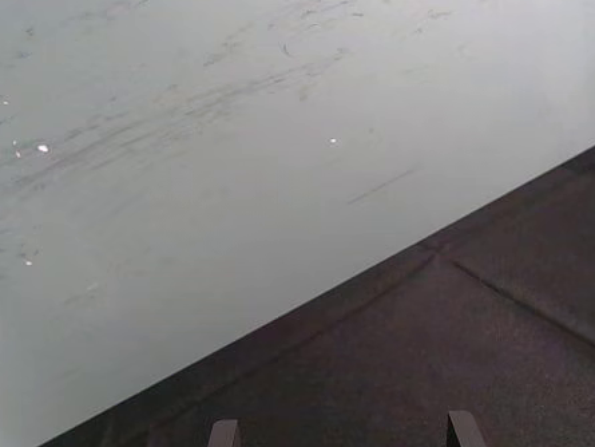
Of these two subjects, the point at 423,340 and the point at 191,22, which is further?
the point at 191,22

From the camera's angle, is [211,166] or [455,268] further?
[211,166]

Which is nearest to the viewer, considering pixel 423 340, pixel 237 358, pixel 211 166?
pixel 423 340

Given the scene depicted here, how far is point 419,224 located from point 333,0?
30.1cm

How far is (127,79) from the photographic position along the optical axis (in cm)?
60.1

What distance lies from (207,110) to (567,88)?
492mm

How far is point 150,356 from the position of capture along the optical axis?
67.8cm

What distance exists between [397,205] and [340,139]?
118 mm

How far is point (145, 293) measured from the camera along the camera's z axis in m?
0.662

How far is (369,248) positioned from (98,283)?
34.2 cm

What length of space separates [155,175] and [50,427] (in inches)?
13.85

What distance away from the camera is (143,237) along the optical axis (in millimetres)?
644

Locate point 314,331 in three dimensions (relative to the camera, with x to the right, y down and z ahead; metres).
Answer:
(0.017, 0.105, 0.516)

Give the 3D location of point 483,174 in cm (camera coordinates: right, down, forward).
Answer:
(25.5, -6.7, 71.8)

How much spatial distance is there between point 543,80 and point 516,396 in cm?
51.9

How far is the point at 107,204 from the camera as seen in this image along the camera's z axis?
627mm

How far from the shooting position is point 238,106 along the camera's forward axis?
0.624m

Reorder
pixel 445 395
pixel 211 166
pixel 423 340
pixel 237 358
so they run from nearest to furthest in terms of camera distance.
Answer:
pixel 445 395
pixel 423 340
pixel 237 358
pixel 211 166

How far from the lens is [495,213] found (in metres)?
0.566

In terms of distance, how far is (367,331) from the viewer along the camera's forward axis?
1.570 ft

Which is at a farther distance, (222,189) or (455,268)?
(222,189)

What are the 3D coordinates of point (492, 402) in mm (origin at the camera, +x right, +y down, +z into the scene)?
(127, 116, 336)

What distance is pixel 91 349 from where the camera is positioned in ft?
2.189
